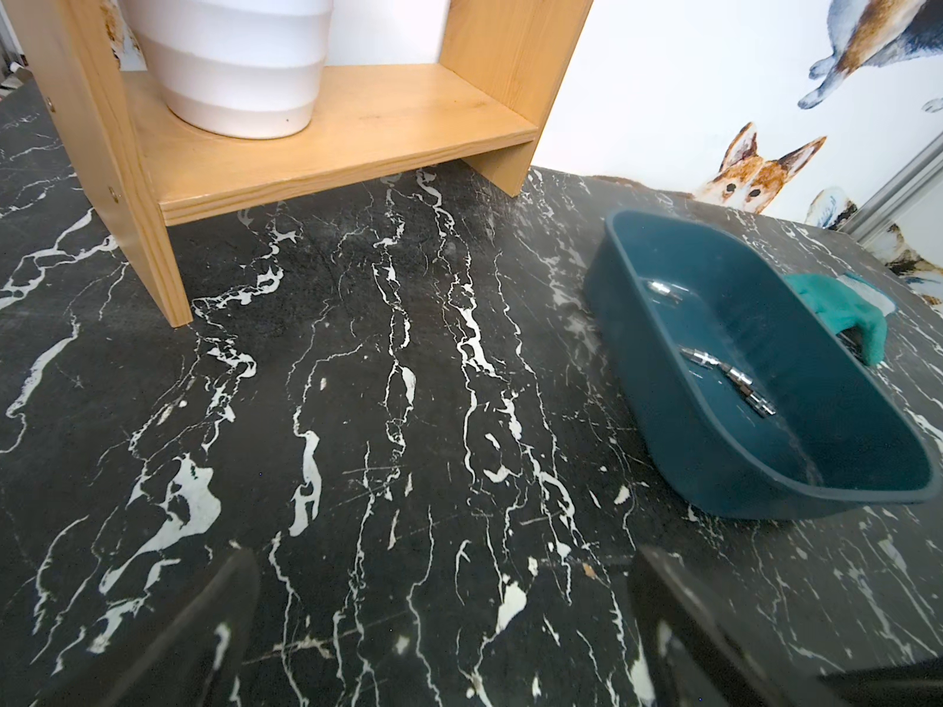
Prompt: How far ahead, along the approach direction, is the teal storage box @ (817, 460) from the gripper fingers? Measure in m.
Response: 0.159 m.

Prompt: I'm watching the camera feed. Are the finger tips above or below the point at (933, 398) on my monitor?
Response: Below.

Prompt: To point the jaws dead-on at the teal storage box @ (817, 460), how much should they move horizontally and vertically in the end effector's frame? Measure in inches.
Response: 10.7 in to the right, 4.4 in down.

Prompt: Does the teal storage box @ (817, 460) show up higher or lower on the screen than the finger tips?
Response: Higher.

